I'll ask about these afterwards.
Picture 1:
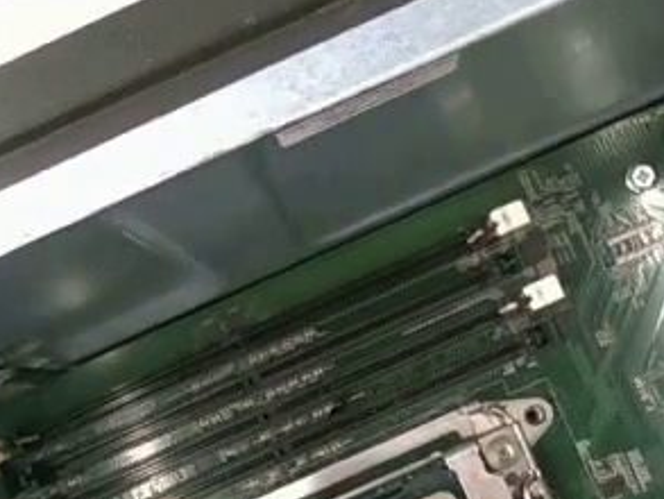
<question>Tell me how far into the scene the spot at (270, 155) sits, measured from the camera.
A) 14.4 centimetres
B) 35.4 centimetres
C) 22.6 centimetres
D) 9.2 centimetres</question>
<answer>A</answer>
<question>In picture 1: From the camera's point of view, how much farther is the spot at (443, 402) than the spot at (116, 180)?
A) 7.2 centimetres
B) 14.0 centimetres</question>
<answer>B</answer>
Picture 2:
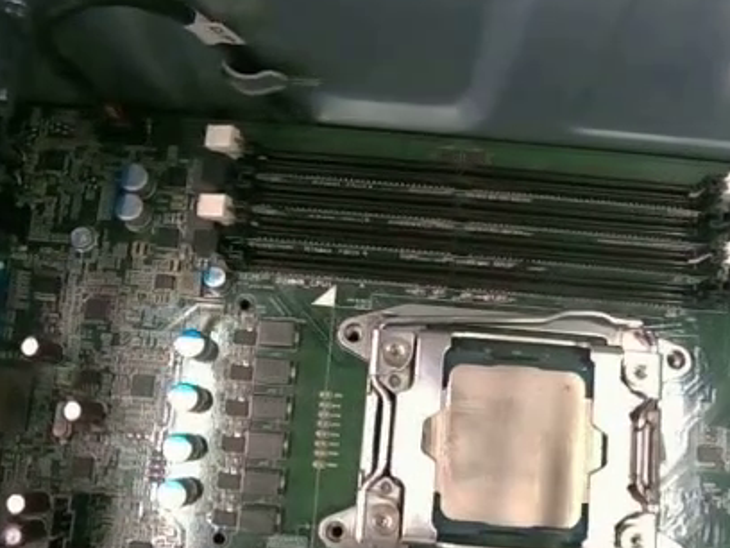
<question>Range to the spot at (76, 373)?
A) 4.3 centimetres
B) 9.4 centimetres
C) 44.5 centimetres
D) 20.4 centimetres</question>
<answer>D</answer>
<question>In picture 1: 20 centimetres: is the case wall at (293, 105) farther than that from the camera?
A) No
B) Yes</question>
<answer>A</answer>
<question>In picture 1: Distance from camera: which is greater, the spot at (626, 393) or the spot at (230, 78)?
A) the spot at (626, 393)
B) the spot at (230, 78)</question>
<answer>A</answer>
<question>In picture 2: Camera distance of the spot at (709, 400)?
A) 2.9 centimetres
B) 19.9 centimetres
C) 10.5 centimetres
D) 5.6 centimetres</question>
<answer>B</answer>
